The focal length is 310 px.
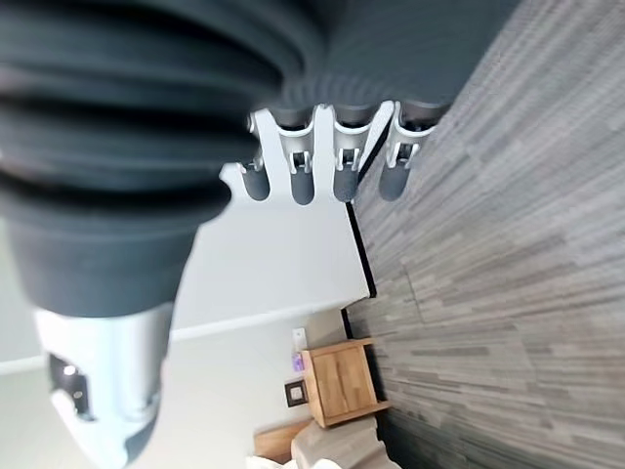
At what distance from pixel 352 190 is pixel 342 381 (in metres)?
1.57

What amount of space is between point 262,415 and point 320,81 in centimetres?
188.1

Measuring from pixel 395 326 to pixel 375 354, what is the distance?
0.980 feet

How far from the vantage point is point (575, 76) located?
2.065 feet

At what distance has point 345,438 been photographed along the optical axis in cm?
134.0

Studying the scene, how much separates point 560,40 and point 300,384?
1748mm

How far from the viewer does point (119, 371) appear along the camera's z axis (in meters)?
0.10

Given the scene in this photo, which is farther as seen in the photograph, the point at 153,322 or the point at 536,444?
the point at 536,444

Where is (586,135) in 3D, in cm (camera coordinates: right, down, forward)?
(59.7, -23.8, 63.1)

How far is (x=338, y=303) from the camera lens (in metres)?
1.67

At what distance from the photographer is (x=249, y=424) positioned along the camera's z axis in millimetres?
1666

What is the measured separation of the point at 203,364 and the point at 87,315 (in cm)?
181.0

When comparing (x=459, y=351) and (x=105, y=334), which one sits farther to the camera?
(x=459, y=351)

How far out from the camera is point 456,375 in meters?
1.09

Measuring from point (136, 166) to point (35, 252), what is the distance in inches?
1.34

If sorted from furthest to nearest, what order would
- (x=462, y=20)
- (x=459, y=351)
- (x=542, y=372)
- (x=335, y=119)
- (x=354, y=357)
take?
(x=354, y=357) → (x=459, y=351) → (x=542, y=372) → (x=335, y=119) → (x=462, y=20)

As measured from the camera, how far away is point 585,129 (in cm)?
63.0

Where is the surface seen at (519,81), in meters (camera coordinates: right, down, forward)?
(0.536, -0.408, 0.744)

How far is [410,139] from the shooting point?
0.398ft

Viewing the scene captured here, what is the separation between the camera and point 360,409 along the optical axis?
1538 mm

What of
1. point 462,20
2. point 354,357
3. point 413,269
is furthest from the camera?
point 354,357

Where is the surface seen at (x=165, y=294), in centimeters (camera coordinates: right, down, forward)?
(-3.9, 1.3, 9.2)

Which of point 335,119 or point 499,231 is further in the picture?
point 499,231
